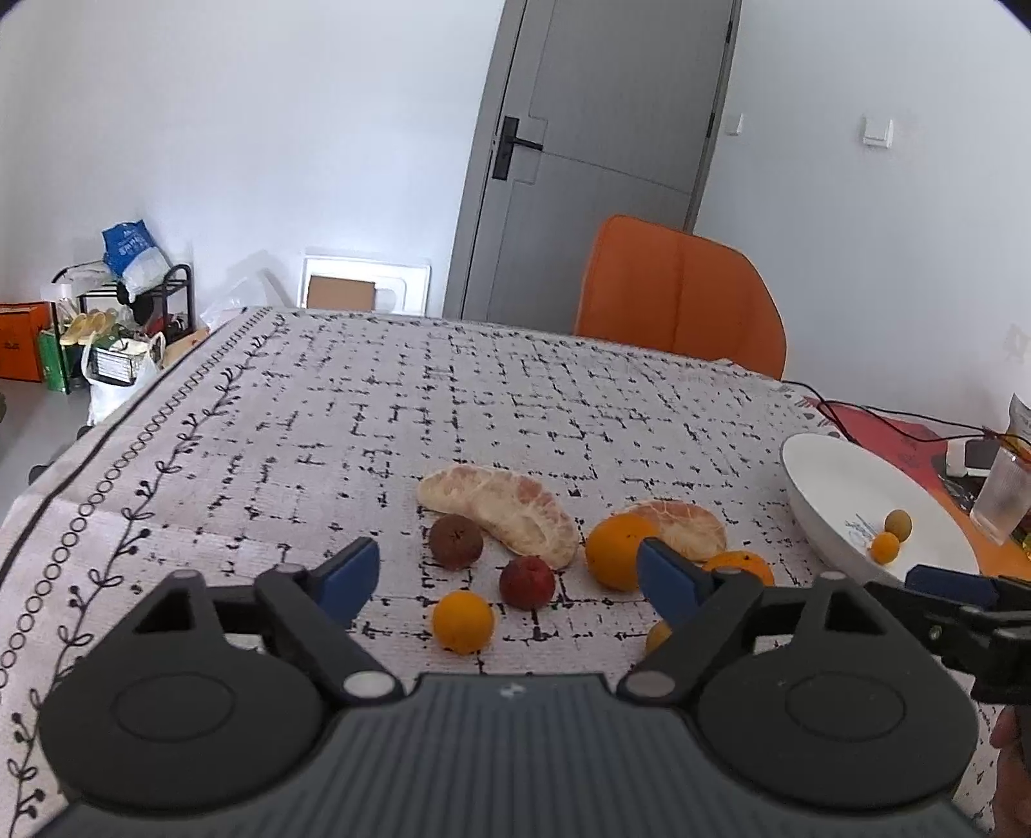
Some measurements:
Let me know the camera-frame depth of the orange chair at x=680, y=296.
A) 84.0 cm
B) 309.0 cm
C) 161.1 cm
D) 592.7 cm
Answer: A
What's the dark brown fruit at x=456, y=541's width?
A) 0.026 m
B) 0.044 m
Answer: A
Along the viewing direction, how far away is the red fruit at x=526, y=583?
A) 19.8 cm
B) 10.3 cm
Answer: A
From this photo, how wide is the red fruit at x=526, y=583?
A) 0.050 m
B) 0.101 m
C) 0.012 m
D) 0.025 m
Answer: D
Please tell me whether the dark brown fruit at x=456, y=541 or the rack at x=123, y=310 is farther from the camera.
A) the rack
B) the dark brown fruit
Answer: A
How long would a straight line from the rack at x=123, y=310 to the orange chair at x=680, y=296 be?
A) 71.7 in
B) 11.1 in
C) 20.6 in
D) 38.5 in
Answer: A
